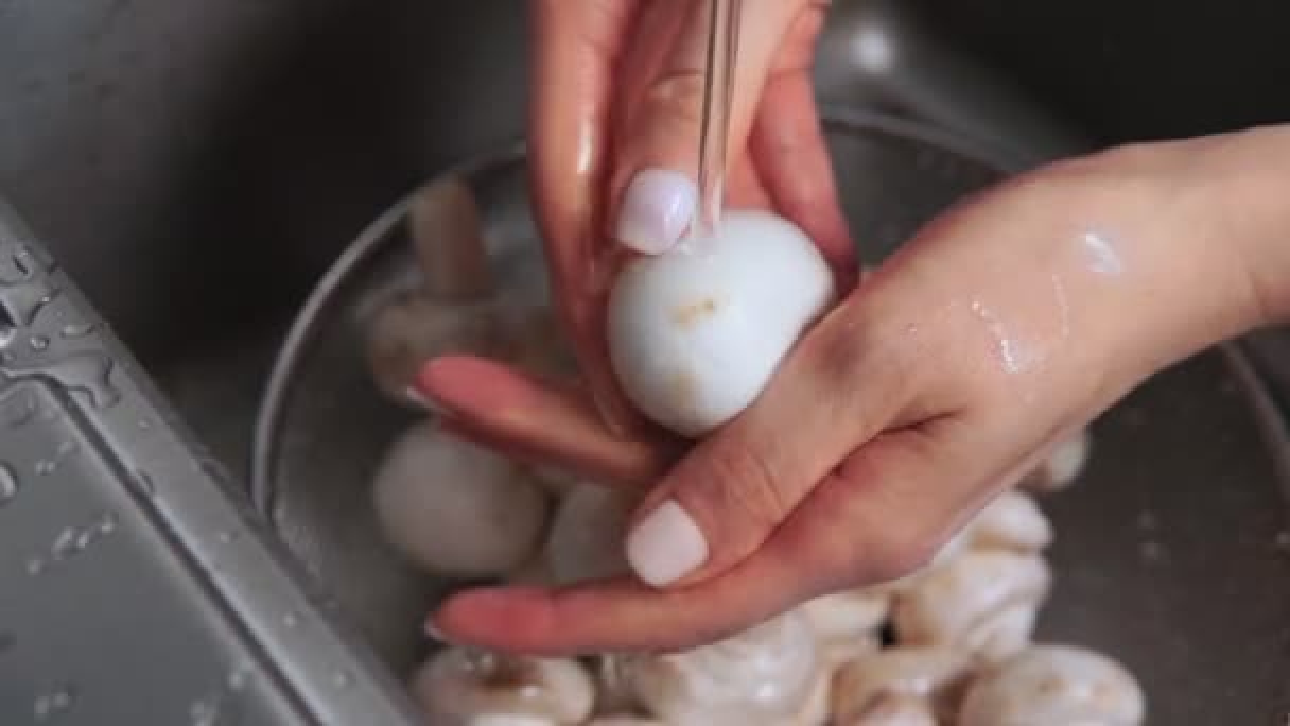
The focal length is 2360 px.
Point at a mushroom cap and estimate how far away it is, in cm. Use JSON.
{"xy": [457, 506], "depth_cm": 54.4}
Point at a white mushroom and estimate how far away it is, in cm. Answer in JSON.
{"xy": [713, 319], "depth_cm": 44.3}
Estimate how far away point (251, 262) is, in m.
0.612
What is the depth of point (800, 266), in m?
0.459
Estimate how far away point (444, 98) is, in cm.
63.2
